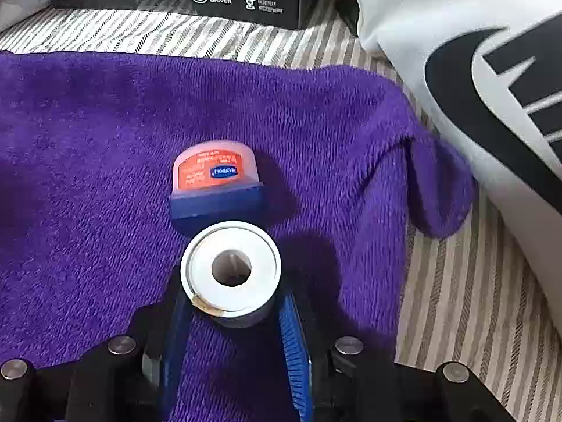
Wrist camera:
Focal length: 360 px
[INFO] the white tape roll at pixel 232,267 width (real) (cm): 2.9
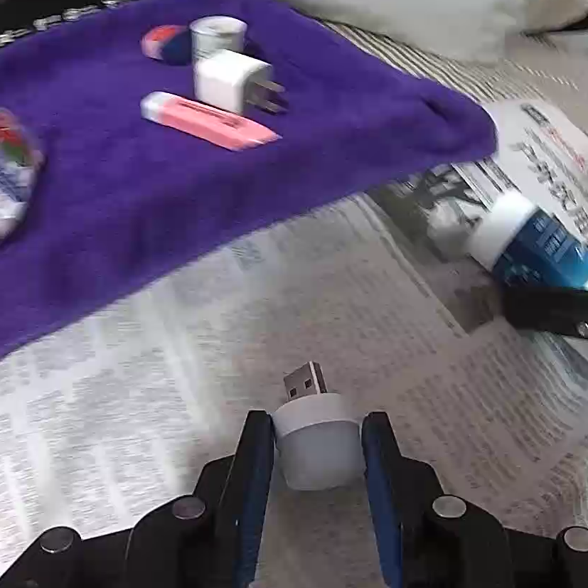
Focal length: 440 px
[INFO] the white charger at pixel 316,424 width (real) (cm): 2.2
